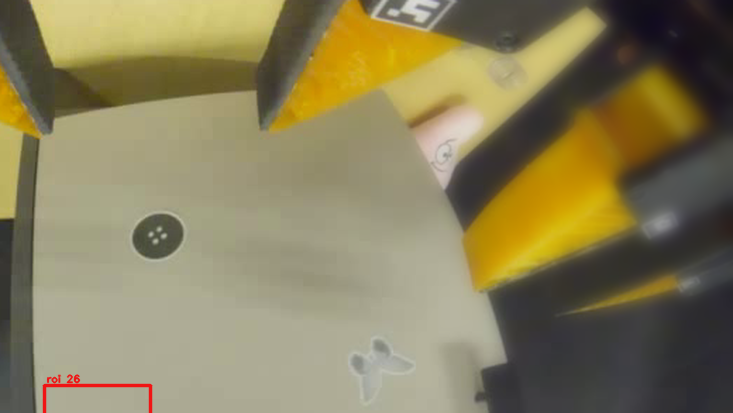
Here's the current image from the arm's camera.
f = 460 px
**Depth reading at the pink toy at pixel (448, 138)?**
73.9 centimeters.

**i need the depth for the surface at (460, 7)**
9.5 centimeters.

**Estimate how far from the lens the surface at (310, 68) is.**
13.2 centimeters.

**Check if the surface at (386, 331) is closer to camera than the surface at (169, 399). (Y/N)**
N.

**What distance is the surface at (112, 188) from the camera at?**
31.8 centimeters.

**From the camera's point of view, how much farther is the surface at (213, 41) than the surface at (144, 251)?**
21.3 centimeters.

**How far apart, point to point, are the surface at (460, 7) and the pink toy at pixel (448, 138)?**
65.9 centimeters.

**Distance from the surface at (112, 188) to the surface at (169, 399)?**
19.6 centimeters.

